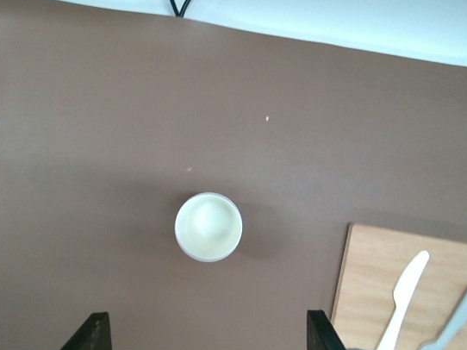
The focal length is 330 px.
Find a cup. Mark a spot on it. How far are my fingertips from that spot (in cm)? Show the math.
Where the fingertips would meet: at (208, 315), depth ~ 16.4 cm
Cup: at (220, 234), depth ~ 42.7 cm
Ahead = object depth - fingertip depth = 42.7 - 16.4 = 26.3 cm
Right of the fingertips ~ -0.2 cm
Down from the fingertips ~ -0.9 cm
Straight-line distance = sqrt(ahead**2 + right**2 + down**2) = sqrt(26.3**2 + (-0.2)**2 + (-0.9)**2) = 26.3 cm
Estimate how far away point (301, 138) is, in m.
0.453
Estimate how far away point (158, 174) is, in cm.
46.2
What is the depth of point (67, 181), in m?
0.467
